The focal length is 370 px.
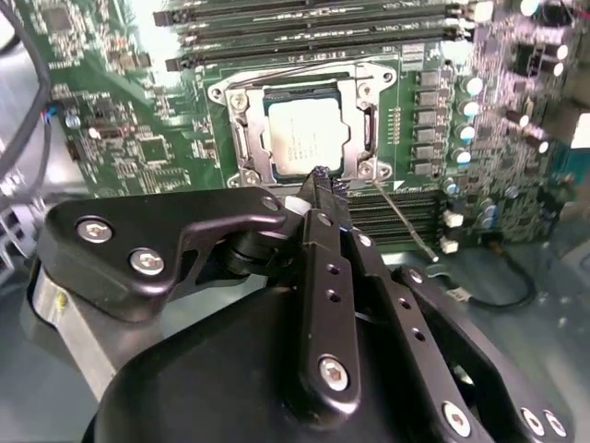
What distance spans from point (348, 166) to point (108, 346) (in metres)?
0.173

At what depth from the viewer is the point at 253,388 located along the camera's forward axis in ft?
0.202

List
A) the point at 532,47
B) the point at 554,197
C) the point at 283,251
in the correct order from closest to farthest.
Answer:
1. the point at 283,251
2. the point at 532,47
3. the point at 554,197

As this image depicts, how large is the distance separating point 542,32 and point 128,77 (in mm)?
219

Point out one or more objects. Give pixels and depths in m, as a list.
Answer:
- cpu (306,138): 0.207 m
- motherboard (121,121): 0.212 m

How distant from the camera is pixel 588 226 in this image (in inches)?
8.34

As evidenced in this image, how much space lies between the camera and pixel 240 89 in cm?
19.7

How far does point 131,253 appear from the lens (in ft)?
0.234

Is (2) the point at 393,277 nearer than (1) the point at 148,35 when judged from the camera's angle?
Yes

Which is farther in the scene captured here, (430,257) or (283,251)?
(430,257)

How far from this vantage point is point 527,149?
0.218m

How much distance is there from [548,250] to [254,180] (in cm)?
19.9

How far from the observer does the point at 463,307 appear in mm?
214

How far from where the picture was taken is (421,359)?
0.074 meters

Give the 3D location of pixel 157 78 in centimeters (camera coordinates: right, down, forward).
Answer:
(-7.5, -7.7, 20.0)

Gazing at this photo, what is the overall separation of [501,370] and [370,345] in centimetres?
3.4

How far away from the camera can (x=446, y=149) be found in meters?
0.218

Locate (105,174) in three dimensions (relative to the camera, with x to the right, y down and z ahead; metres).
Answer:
(-0.119, -0.028, 0.230)
